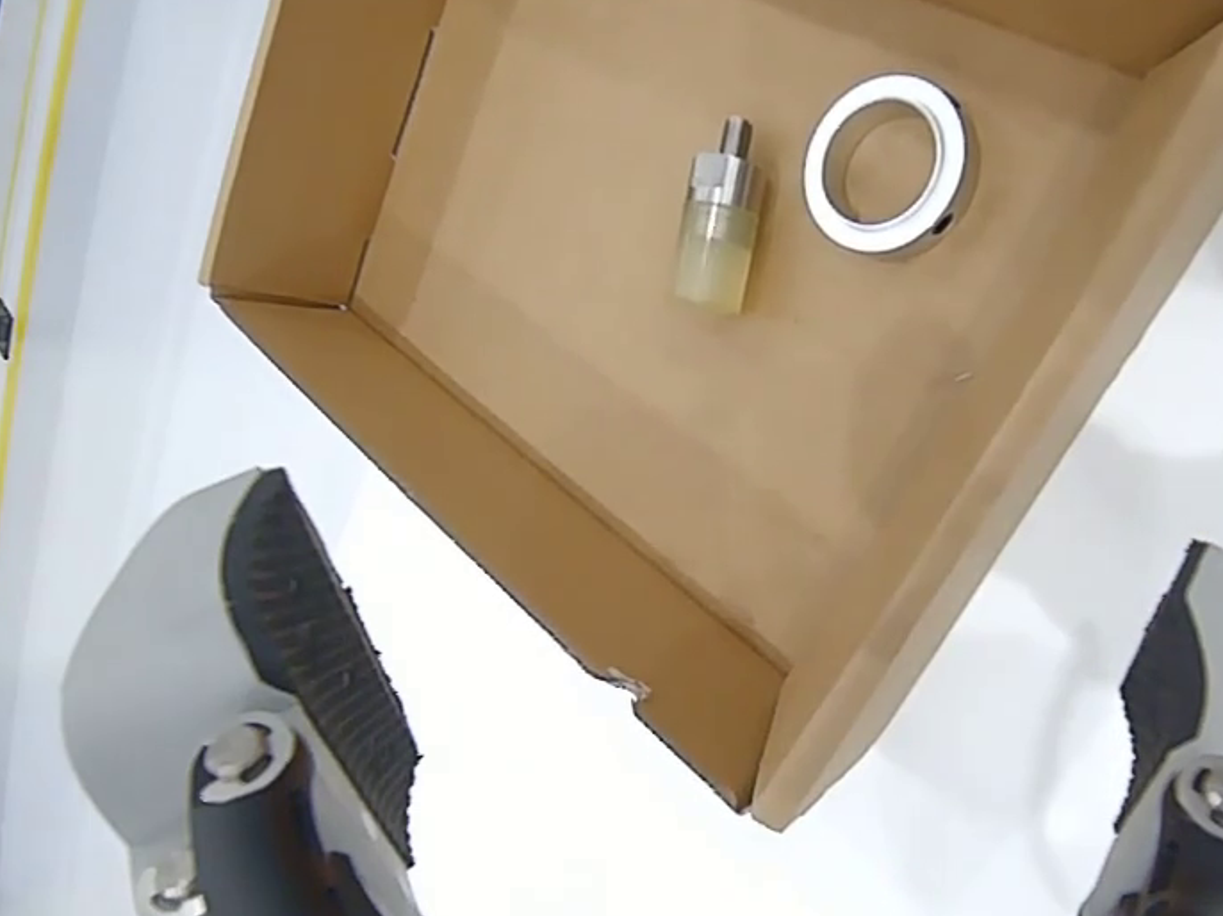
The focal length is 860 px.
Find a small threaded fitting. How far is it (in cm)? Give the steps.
Position in the image: (724, 221)
Edges: (705, 306), (737, 116)
Size in the image = √((737 − 705)² + (306 − 116)²) = 193 px
True size ≈ 6.1 cm
Distance from the camera = focal length × true size / size in the image = 860 × 6.1 / 193 = 27.2 cm
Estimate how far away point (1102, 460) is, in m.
0.23
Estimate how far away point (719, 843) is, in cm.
31.4
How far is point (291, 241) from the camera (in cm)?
35.7
